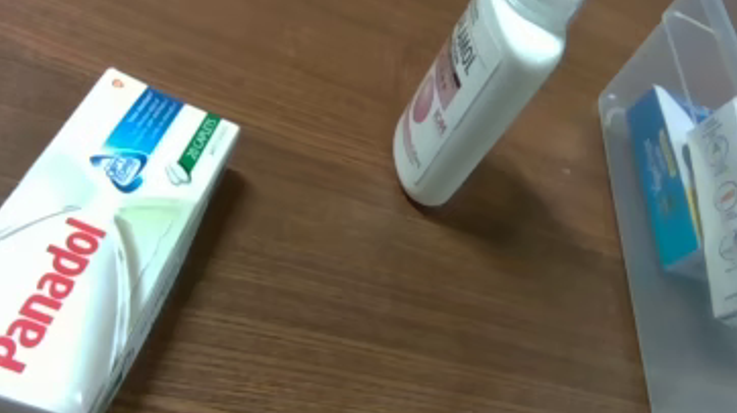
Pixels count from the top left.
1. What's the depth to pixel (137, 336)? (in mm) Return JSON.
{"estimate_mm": 203}
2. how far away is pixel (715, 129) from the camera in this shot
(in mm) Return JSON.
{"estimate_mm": 289}
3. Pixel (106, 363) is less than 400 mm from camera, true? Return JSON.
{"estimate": true}
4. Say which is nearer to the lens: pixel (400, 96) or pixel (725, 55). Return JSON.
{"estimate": "pixel (725, 55)"}
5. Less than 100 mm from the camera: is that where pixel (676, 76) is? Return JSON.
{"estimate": false}
